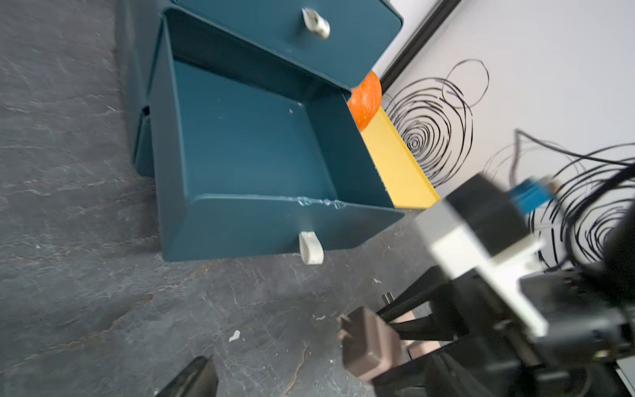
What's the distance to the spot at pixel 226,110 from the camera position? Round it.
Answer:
26 cm
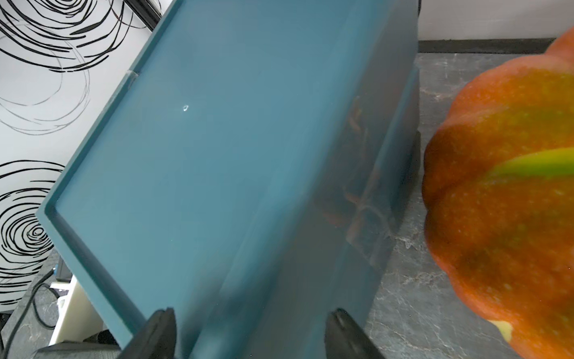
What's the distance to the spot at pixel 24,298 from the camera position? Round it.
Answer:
50 cm
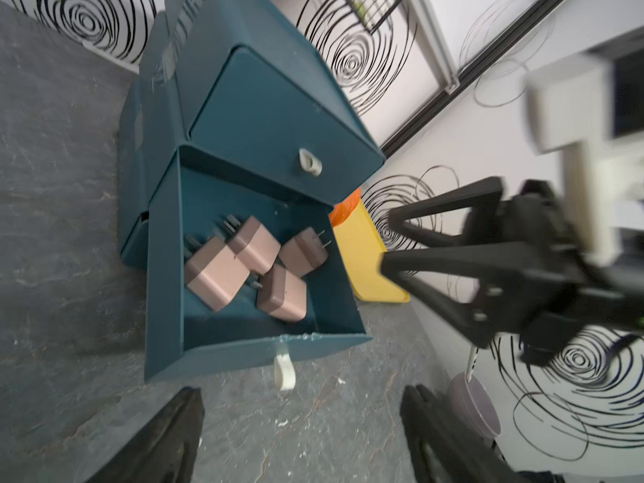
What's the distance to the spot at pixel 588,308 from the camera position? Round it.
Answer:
14 cm
